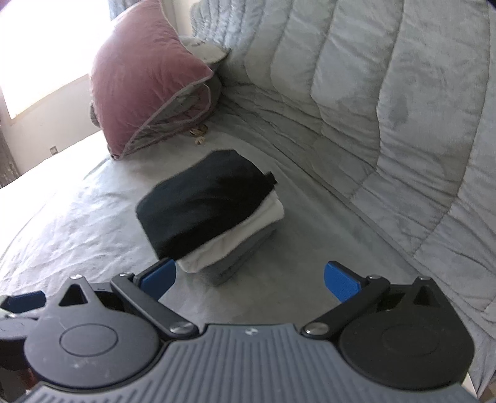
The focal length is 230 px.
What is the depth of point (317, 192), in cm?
40.5
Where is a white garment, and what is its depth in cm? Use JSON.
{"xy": [217, 248], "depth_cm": 29.0}
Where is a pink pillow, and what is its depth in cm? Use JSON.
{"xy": [143, 72], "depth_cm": 48.8}
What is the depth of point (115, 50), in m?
0.509
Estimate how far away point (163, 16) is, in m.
0.571
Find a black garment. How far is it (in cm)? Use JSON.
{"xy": [209, 197], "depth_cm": 28.8}
